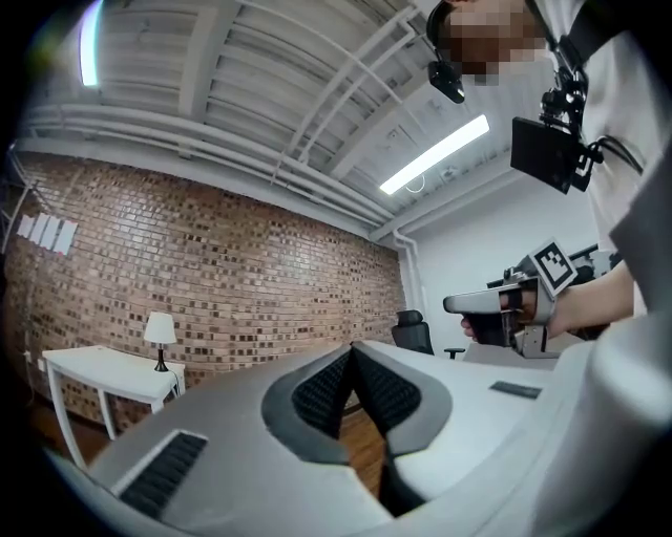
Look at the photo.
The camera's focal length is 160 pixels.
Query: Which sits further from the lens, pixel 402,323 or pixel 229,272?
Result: Pixel 402,323
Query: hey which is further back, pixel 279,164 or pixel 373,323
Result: Pixel 373,323
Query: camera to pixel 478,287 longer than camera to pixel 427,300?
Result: No
